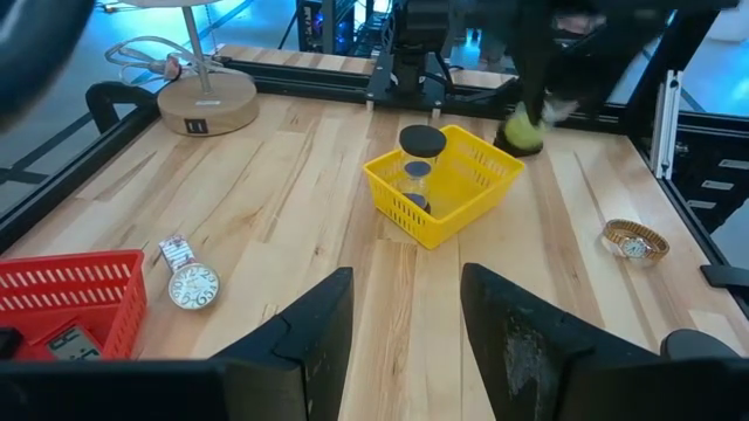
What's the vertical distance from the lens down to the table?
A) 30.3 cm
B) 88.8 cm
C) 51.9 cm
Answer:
A)
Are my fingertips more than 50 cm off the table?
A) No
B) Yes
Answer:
A)
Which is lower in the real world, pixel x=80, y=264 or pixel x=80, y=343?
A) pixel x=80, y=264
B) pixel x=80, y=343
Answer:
B)
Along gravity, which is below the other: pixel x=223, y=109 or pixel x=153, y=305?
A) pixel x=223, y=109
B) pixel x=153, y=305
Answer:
B)
